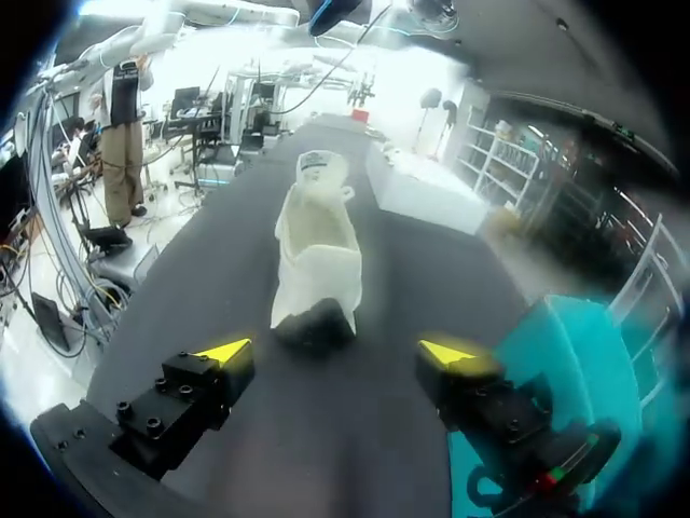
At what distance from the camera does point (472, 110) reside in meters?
3.500

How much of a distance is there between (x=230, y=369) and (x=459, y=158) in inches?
219.11

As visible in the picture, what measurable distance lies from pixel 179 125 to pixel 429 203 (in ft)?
7.277

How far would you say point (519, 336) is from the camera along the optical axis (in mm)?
133

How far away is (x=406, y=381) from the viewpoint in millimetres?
215

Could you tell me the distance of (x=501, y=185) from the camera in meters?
2.881

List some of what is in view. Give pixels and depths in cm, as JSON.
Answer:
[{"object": "shoe", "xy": [315, 264], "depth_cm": 18.2}]

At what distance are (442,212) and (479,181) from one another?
4.042 meters

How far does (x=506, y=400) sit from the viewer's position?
0.158 feet

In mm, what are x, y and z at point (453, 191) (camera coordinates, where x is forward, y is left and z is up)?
(475, -276, 167)

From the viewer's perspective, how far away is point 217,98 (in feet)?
5.346

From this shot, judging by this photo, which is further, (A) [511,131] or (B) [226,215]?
(A) [511,131]

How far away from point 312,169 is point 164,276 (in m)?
0.239

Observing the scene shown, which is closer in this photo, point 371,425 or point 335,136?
point 371,425

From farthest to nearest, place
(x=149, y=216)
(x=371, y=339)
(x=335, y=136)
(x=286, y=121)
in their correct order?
(x=286, y=121) > (x=149, y=216) > (x=335, y=136) > (x=371, y=339)

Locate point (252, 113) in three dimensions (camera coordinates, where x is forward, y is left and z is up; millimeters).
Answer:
(3181, 1481, 2587)

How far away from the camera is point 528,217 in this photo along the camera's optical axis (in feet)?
8.045

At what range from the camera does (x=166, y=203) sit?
1661mm
